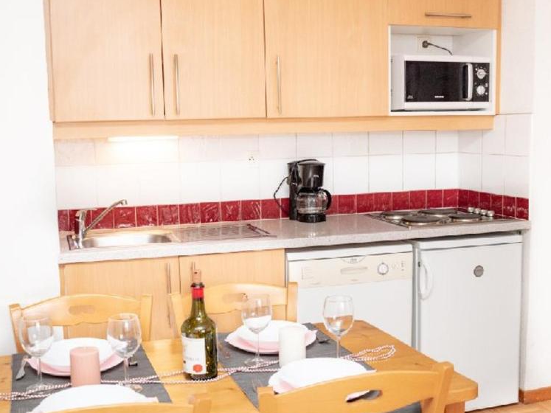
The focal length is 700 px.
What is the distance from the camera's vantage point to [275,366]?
1.77 m

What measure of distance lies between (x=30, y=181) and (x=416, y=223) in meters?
1.72

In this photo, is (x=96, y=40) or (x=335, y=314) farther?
(x=96, y=40)

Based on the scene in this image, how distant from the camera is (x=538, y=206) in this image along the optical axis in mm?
3400

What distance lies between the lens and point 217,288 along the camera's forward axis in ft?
7.40

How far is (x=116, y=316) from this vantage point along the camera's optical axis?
67.2 inches

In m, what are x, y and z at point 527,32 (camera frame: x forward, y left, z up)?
(3.36, -1.18, 0.81)

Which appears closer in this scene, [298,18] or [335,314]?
[335,314]

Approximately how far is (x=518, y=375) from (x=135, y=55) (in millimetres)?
2353

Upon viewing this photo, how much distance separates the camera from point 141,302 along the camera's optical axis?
2.13 meters

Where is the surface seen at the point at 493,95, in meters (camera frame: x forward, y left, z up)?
(3.55, -1.08, 0.55)

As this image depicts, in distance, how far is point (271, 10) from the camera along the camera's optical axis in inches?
123

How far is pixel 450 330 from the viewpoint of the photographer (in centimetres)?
328

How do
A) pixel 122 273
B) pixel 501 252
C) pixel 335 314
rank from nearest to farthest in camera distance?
pixel 335 314, pixel 122 273, pixel 501 252

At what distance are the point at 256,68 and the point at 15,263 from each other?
1.32m

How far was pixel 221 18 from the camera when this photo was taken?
306 centimetres

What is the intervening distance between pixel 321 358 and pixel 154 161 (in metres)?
1.91

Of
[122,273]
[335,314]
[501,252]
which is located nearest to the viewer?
[335,314]

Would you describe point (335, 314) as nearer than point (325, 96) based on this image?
Yes

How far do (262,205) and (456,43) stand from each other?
1.35 metres

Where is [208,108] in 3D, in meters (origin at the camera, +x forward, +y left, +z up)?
(3.08, 0.29, 0.43)

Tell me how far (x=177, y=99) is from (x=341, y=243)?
947 mm

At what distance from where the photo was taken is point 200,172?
3.49 meters
